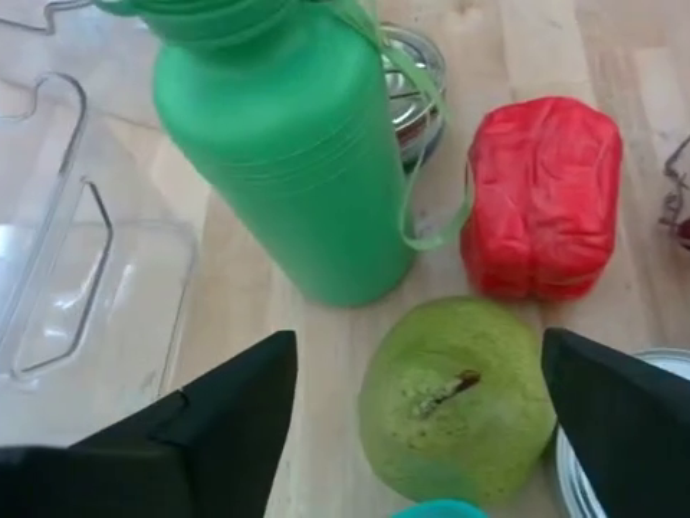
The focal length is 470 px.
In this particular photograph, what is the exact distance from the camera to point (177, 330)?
25.9cm

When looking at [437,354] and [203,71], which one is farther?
[437,354]

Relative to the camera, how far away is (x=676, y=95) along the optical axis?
9.96 inches

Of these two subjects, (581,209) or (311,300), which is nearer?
(581,209)

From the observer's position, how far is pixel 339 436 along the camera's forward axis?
0.215 meters

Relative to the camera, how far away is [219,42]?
11.4 cm

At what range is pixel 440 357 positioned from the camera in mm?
153

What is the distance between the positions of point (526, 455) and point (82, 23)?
448 millimetres

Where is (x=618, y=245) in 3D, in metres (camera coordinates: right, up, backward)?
(0.137, 0.007, -0.224)

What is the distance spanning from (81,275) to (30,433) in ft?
0.295

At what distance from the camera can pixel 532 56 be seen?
0.288 m

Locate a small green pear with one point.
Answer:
[454, 396]

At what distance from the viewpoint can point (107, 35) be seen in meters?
0.380

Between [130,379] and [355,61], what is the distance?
0.206 metres

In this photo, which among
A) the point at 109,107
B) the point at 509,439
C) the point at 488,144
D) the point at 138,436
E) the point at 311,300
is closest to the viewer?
the point at 138,436

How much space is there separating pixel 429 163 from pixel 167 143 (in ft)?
0.584

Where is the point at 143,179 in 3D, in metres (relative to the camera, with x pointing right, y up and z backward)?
(-0.131, 0.052, -0.313)

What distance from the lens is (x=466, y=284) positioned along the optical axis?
0.233 metres
